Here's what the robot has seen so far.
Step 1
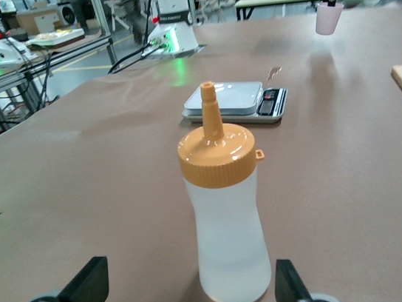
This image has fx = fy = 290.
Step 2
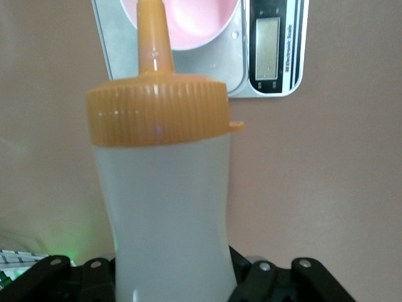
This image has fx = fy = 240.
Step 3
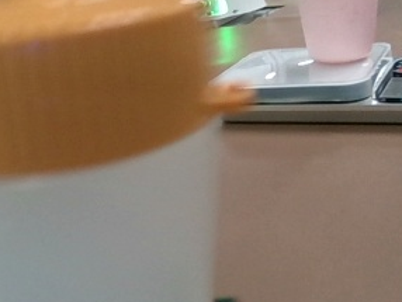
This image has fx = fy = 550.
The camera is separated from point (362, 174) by 0.369 m.
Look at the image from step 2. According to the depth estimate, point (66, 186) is 0.380 m from the camera.
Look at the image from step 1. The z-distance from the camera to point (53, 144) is 0.599 m.
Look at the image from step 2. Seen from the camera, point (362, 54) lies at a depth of 0.235 m.
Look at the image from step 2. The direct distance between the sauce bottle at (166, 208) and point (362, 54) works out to 0.252 m.
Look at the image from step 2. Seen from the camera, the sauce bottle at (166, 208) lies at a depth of 0.090 m.
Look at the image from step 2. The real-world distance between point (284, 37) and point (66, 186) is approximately 0.367 m.
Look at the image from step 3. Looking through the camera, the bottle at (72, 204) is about 0.083 m away.
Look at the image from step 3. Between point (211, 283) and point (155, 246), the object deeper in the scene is point (211, 283).
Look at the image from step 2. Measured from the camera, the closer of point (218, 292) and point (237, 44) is point (218, 292).
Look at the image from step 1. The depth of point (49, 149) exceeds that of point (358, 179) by 0.213 m.
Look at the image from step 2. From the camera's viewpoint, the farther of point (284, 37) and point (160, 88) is point (284, 37).
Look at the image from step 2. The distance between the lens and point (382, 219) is 0.299 m.
